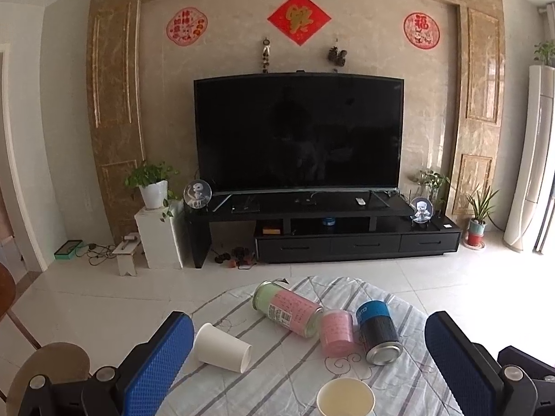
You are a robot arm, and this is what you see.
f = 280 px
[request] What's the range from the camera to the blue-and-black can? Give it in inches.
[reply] roughly 16.7 in
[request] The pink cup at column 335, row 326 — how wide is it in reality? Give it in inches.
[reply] roughly 2.3 in
